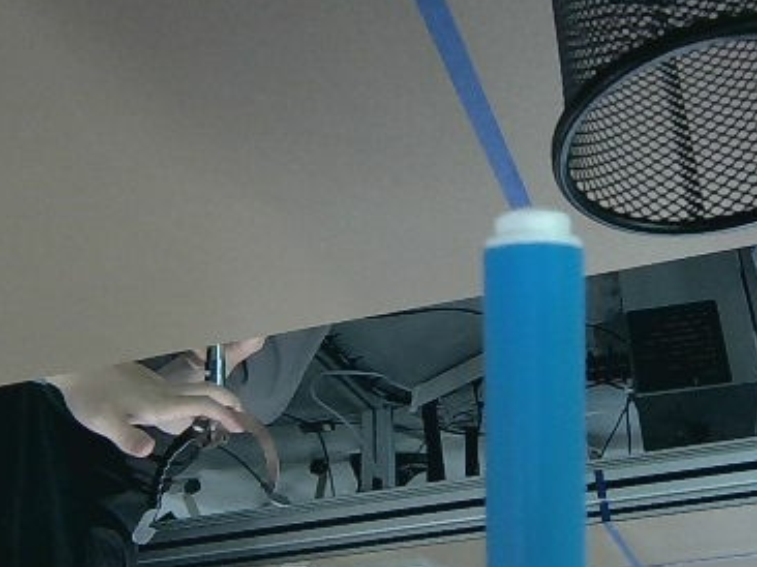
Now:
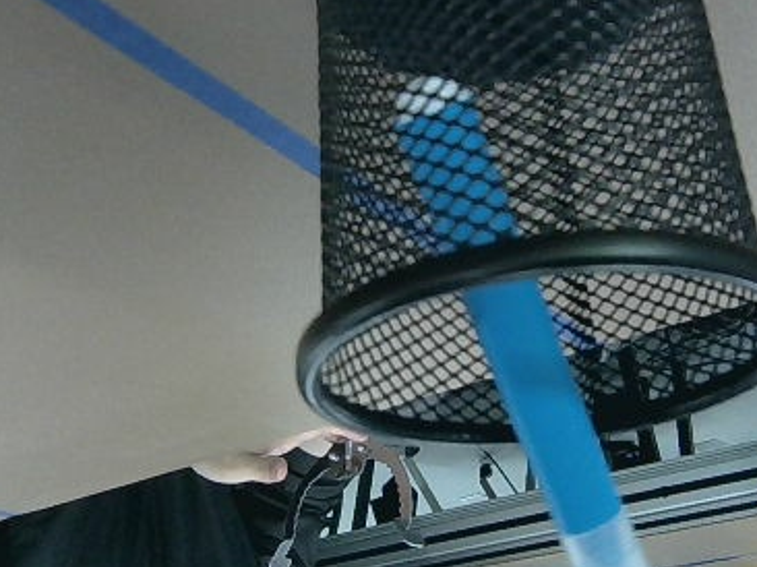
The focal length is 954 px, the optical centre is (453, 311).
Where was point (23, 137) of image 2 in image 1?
out of view
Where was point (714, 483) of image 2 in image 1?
hidden
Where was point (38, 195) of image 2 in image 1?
[221, 16]
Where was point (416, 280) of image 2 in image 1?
[728, 19]
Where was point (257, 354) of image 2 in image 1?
[290, 230]
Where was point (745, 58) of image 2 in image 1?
out of view
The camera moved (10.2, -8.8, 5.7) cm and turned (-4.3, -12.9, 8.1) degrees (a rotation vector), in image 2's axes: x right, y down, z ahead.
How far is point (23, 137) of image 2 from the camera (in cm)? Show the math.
In image 1: out of view, so can't triangulate
Depth ≈ 25.6 cm
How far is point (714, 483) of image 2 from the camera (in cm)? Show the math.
In image 1: hidden, so can't triangulate
Depth ≈ 104.5 cm
